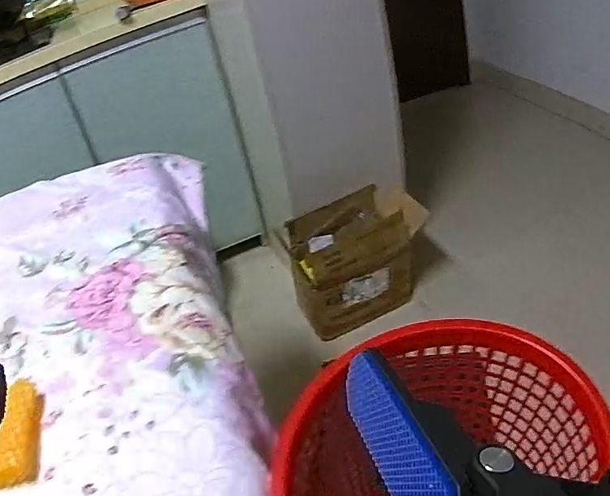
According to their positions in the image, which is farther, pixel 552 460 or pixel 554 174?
pixel 554 174

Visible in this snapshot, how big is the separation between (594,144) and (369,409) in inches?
78.52

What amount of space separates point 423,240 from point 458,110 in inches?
35.43

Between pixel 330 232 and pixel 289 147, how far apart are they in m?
0.241

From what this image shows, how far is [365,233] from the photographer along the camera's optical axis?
109.8cm

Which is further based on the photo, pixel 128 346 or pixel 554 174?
pixel 554 174

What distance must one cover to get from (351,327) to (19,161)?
0.906 meters

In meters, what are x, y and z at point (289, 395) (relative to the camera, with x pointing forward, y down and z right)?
(1.091, 0.326, -0.026)

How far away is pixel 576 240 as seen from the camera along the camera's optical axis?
1.321 m

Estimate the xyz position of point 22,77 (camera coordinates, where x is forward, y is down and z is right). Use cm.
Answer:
(98.5, -40.2, -64.0)

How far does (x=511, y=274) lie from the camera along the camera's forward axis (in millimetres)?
1266

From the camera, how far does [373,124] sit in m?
1.143

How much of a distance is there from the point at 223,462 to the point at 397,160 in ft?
3.502

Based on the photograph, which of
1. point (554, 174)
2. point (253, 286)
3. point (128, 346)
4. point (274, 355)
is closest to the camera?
point (128, 346)

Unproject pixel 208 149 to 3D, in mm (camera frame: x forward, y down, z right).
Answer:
(1289, -259, -250)

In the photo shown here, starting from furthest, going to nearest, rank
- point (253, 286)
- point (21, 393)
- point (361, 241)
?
point (253, 286), point (361, 241), point (21, 393)

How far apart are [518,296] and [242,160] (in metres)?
0.820

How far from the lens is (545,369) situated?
29.6 centimetres

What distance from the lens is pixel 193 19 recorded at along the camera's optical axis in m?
1.094

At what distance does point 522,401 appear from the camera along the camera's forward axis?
1.051ft

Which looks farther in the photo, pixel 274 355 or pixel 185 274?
pixel 274 355

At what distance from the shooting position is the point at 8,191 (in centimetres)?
108.6

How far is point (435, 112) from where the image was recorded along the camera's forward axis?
2086mm
